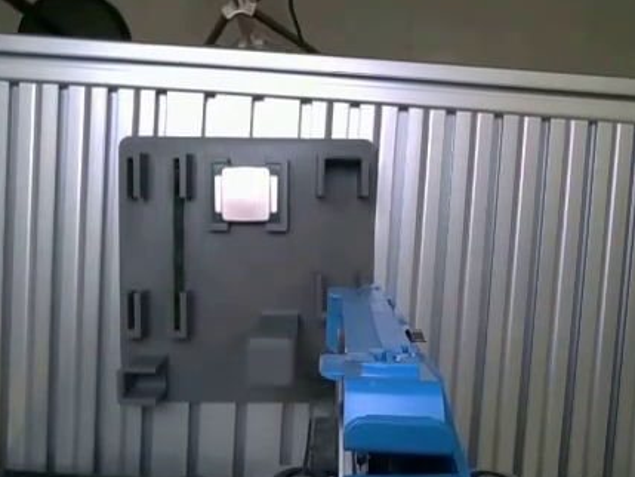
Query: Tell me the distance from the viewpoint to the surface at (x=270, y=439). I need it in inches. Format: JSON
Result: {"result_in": 18.9}
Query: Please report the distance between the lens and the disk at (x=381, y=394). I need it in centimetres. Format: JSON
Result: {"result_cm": 12.0}
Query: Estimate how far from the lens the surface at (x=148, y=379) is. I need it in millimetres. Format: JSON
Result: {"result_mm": 457}
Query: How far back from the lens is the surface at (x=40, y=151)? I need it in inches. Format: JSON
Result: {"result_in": 18.5}
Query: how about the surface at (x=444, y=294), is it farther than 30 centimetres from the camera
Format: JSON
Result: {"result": true}
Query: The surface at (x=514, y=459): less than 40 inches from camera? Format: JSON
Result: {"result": true}
